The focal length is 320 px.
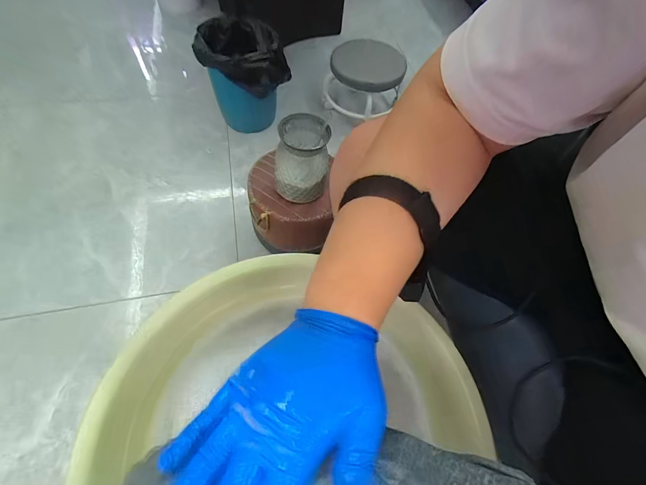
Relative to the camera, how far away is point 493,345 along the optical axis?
47.9 cm

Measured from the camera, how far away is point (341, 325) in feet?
0.774

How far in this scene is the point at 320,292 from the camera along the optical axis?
0.252 metres

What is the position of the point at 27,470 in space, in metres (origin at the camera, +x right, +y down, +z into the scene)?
(-0.621, 0.479, 0.676)

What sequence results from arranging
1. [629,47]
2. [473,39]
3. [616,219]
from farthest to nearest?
[473,39] → [616,219] → [629,47]

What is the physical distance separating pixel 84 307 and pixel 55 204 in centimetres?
43.0

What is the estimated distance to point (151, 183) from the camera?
3.901ft

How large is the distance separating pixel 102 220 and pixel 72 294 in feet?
0.888

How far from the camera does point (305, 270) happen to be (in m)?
0.450

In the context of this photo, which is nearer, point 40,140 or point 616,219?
point 616,219

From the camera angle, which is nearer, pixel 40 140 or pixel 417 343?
pixel 417 343

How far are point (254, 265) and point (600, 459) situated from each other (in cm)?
45.7

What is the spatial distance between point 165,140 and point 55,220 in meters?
0.548

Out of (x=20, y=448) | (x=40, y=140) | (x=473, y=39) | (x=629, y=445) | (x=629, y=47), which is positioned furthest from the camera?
(x=40, y=140)

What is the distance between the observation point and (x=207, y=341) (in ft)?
1.504

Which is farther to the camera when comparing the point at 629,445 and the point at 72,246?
the point at 72,246

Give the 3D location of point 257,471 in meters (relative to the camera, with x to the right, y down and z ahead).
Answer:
(-0.038, 0.132, 0.185)

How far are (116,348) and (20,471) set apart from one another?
27.8 centimetres

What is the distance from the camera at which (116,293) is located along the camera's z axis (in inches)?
35.83

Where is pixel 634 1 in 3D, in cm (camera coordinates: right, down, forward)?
(17.3, -13.4, 17.8)

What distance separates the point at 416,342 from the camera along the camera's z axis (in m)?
0.464

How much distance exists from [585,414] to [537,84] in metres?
0.383

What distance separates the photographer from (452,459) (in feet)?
0.665
